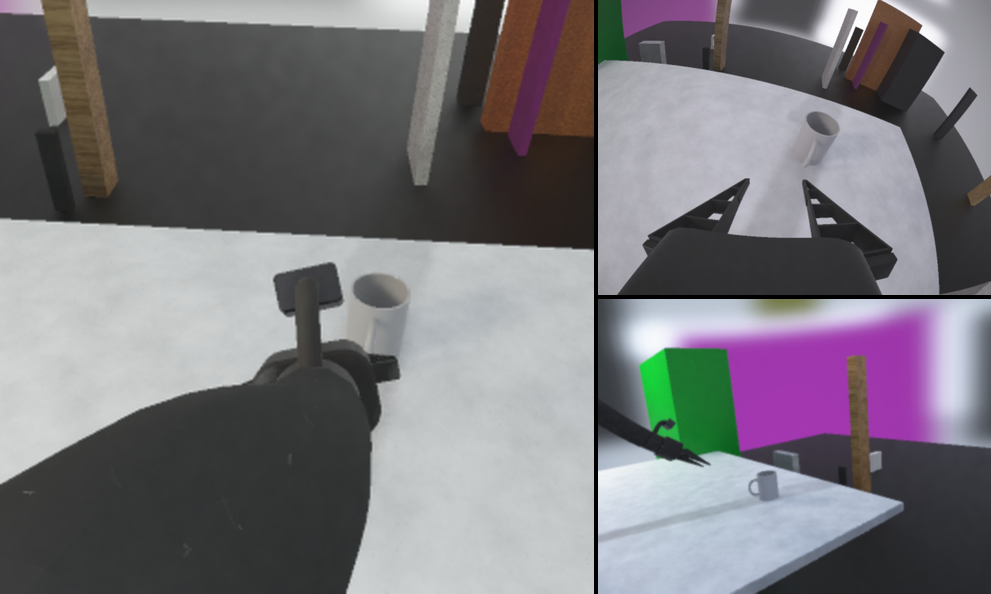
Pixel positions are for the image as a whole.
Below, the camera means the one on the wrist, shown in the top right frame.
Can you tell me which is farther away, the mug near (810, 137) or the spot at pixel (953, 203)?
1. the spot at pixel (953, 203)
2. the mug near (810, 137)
1.
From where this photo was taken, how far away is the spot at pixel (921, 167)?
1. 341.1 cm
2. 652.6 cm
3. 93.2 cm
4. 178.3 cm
4.
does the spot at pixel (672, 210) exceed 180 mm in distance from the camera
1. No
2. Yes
2.
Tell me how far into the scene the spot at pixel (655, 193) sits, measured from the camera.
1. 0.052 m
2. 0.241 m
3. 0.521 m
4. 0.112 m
2.
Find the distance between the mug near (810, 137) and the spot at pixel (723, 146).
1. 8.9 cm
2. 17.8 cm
2.
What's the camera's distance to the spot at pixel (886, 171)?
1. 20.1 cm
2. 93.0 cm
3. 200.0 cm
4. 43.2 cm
4.
